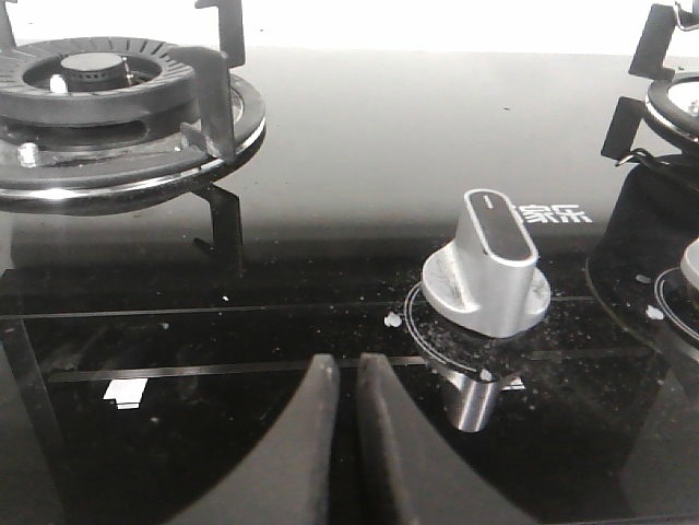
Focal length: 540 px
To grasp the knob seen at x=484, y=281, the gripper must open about 0.038 m.
